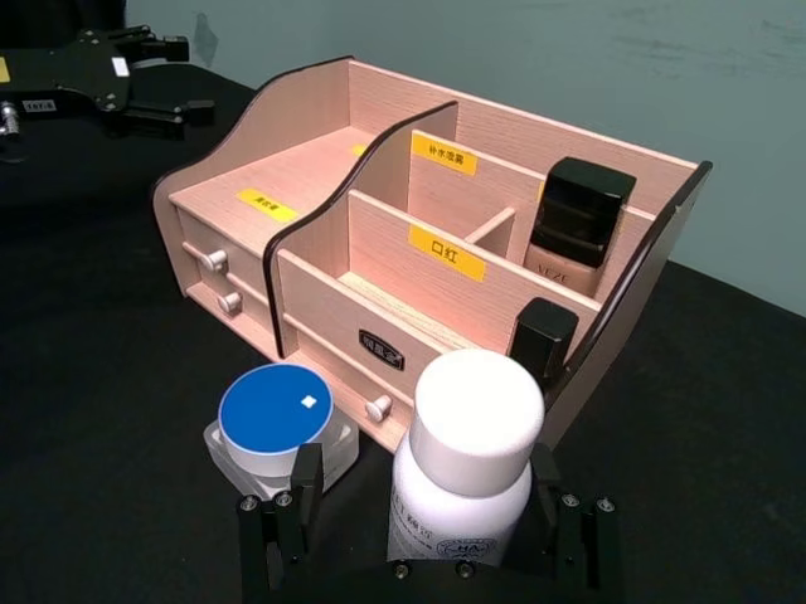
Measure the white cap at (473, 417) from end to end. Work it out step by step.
Physical size ~ 4.1 cm
Edges: (446, 488), (499, 353)
Size in the image = sqrt((499 - 446)**2 + (488 - 353)**2) = 145 px
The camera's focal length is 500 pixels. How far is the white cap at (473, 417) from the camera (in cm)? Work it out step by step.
Distance = focal length * physical size / size in the image = 500 * 4.1 / 145 = 14.1 cm
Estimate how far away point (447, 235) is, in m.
0.264
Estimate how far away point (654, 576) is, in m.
0.236
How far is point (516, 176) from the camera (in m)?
0.285
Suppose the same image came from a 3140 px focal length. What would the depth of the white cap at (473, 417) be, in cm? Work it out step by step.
Distance = focal length * physical size / size in the image = 3140 * 4.1 / 145 = 88.8 cm
